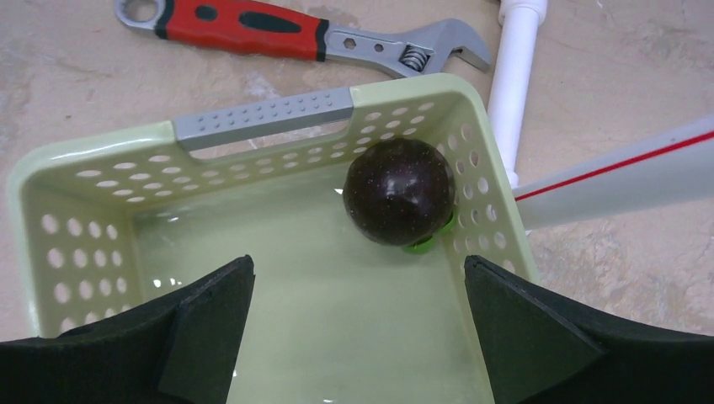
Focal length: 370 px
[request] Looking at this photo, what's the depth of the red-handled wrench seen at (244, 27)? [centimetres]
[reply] 23.7
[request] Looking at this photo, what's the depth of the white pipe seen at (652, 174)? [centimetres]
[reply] 12.2
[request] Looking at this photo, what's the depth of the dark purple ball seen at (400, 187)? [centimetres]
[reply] 19.1
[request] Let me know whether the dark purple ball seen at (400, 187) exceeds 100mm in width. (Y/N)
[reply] N
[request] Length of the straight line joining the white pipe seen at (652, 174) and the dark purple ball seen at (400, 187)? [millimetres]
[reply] 104
